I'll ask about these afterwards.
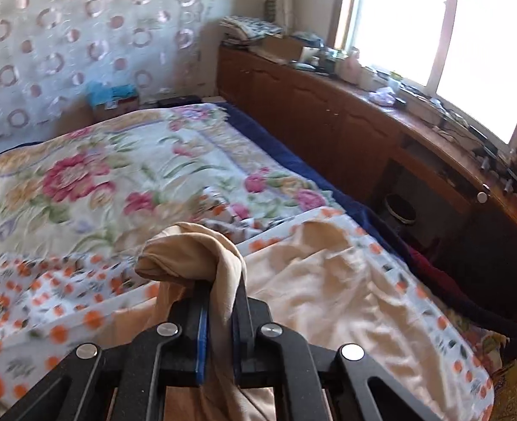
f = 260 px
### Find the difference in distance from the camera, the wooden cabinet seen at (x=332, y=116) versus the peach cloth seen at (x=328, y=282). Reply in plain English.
The wooden cabinet seen at (x=332, y=116) is 1.001 meters farther back.

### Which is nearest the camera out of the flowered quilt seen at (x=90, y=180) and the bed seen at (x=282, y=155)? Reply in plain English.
The flowered quilt, it seems.

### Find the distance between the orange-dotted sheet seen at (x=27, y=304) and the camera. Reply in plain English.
I'd say 0.332 meters.

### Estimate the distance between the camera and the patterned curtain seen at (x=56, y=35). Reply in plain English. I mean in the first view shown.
Maybe 0.914 meters.

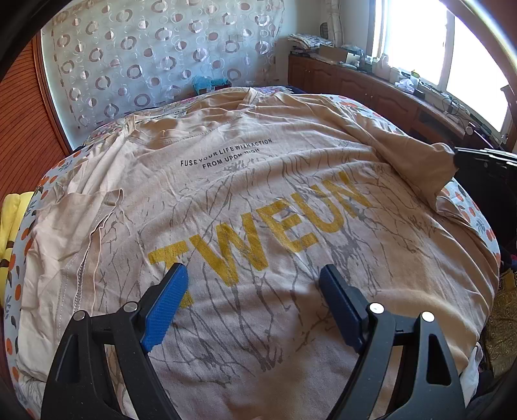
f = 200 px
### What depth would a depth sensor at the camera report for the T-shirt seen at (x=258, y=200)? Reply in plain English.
The depth is 0.151 meters.

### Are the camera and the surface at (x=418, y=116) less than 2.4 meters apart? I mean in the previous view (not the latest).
yes

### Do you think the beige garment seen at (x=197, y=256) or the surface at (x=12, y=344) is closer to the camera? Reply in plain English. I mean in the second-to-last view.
The beige garment seen at (x=197, y=256) is closer.

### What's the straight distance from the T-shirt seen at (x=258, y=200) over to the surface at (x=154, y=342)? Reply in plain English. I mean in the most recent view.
About 0.118 meters apart.

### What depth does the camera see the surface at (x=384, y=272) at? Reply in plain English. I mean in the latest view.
The depth is 0.110 meters.

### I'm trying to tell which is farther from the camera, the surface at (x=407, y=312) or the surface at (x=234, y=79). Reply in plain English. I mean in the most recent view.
That's the surface at (x=234, y=79).

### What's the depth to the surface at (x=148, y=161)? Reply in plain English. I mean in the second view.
About 0.185 meters.

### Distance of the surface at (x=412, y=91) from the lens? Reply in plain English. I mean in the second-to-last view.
The camera is 1.226 meters from the surface at (x=412, y=91).

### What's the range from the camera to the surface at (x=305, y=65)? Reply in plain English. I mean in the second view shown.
That's 1.405 meters.

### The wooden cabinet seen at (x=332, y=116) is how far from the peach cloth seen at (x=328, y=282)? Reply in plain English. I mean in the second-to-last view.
About 1.198 meters.

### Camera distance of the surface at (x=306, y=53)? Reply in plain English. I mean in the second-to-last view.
1.377 meters from the camera.

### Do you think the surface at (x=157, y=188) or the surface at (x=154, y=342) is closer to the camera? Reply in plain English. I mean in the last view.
The surface at (x=154, y=342) sits closer.

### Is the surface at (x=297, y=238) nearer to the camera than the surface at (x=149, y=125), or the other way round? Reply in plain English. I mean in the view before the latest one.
Should be the surface at (x=297, y=238).

